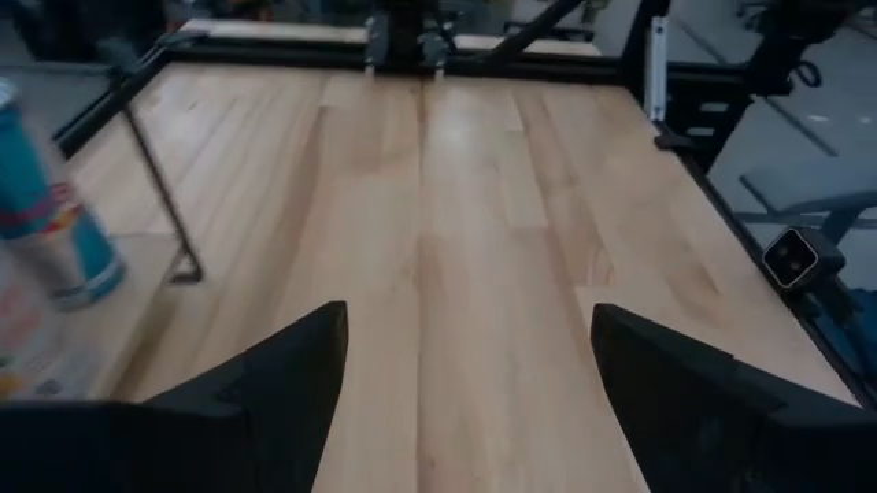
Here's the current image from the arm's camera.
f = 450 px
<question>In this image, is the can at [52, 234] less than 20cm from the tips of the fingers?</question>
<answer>No.</answer>
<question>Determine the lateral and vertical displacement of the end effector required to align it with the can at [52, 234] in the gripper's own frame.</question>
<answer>Left 23.8cm, down 2.3cm.</answer>
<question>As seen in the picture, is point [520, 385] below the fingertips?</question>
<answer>Yes.</answer>
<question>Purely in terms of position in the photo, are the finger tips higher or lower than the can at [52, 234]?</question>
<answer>Lower.</answer>
